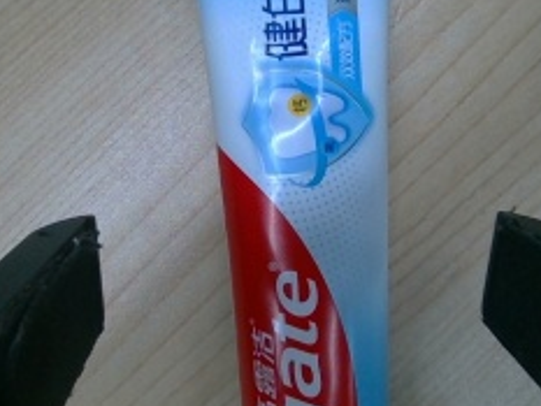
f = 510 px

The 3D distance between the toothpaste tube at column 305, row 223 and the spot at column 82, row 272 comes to 53 mm.
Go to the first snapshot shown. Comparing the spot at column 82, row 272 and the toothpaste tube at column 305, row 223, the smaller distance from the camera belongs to the spot at column 82, row 272.
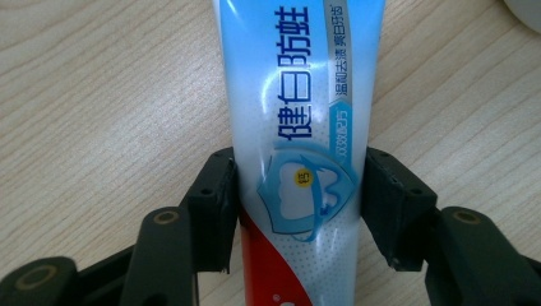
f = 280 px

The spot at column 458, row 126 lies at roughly 105 mm from the camera.
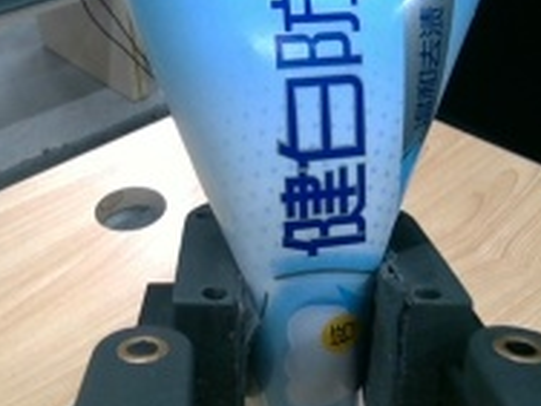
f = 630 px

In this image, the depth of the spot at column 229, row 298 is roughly 78 mm.
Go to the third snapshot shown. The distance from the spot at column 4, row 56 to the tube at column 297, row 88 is 2234 mm.
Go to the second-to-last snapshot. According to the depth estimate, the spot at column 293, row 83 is 71 mm from the camera.
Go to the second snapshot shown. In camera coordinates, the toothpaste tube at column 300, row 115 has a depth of 72 mm.
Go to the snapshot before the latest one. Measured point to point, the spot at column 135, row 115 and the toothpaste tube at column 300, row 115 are 68 mm apart.
